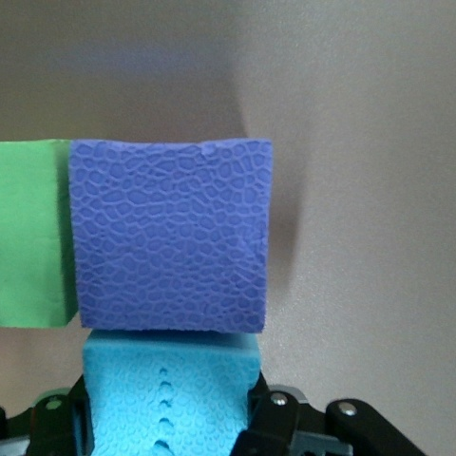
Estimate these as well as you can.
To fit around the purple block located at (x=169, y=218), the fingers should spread 6 cm.
